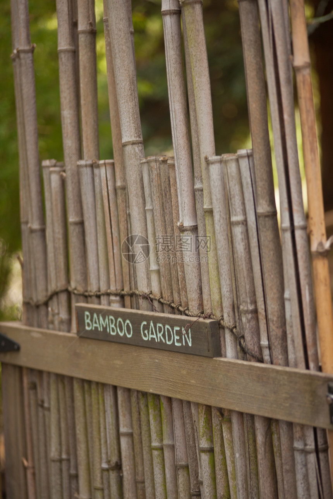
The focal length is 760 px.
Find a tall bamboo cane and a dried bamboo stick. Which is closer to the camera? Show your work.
Tall bamboo cane: pixel (166, 289), depth ≈ 173.3 cm
Dried bamboo stick: pixel (64, 325), depth ≈ 199.4 cm
Comparison: 173.3 < 199.4
Closer: tall bamboo cane
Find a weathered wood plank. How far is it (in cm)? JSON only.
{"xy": [149, 329], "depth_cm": 172.7}
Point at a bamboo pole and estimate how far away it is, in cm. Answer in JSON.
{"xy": [74, 216], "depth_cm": 192.8}
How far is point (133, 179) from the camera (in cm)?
176.1
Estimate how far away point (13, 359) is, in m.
2.131
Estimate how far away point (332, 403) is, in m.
1.452
